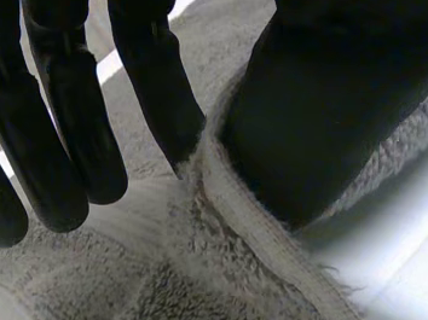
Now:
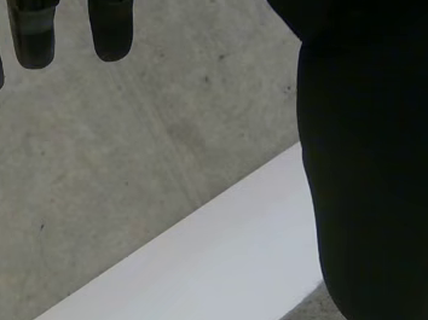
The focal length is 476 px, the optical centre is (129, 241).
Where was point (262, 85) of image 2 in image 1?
out of view
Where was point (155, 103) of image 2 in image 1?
out of view
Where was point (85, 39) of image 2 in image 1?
out of view
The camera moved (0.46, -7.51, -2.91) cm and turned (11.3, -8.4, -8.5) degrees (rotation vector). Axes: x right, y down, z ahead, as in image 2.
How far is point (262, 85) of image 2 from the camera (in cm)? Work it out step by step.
Match in image 1: out of view, so can't triangulate
Estimated depth ≈ 69.9 cm
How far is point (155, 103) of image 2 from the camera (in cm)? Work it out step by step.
Match in image 1: out of view, so can't triangulate
Estimated depth ≈ 65.9 cm
